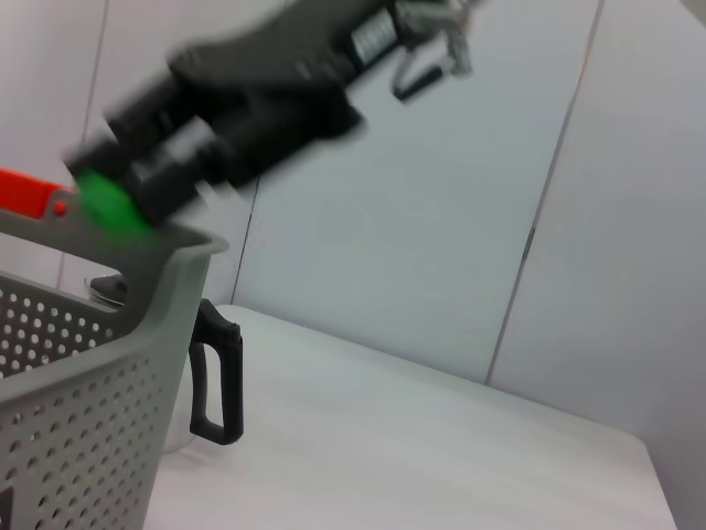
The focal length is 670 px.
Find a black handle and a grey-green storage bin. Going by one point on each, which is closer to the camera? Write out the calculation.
Black handle: pixel (214, 331), depth: about 49.6 cm
Grey-green storage bin: pixel (92, 372), depth: about 26.3 cm
Depths: 26.3 < 49.6
Closer: grey-green storage bin
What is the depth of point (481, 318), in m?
0.91
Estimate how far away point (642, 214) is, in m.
0.84
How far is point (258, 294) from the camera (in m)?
1.00
